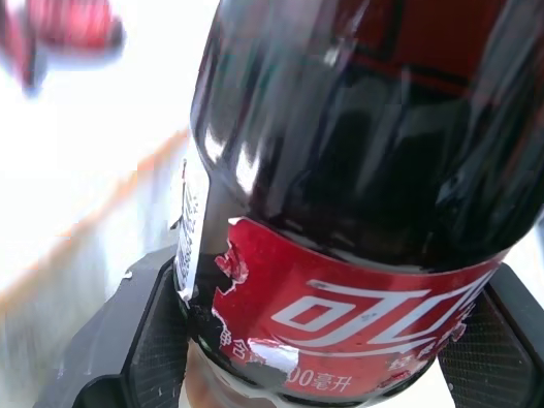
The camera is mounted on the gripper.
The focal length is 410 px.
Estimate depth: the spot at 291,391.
6.5 cm

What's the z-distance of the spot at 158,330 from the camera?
6.9 cm

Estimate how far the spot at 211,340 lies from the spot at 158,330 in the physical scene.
1.0 cm

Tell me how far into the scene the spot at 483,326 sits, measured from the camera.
6.9 cm

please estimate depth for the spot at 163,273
7.6 cm

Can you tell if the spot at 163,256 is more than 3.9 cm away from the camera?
yes

